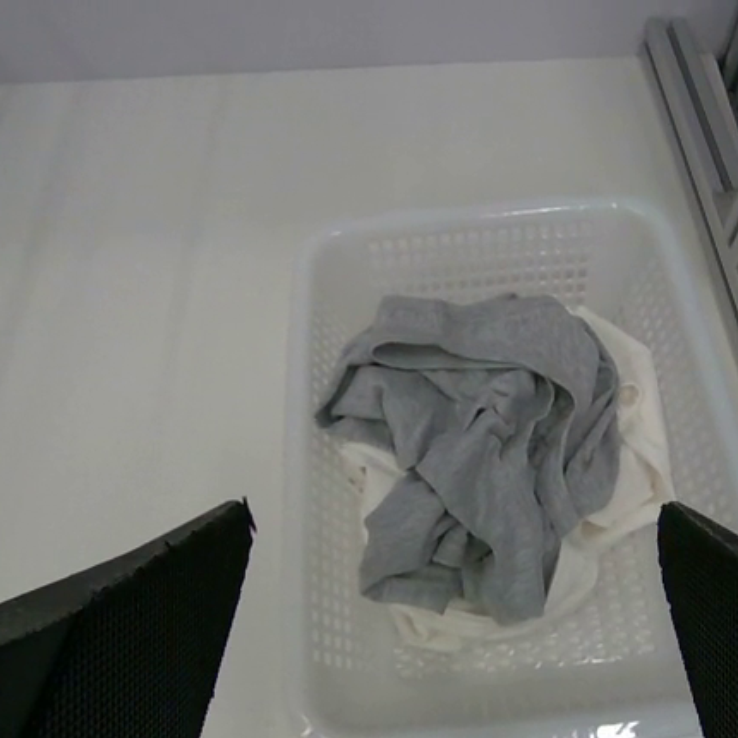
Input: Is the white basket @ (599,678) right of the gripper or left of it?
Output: right
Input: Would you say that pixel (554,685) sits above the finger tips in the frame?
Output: no
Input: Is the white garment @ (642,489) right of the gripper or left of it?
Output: right
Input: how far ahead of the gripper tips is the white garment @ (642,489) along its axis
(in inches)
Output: approx. 6.3 in
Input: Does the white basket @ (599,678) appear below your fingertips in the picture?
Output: yes
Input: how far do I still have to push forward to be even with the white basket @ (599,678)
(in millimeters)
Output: approx. 65 mm
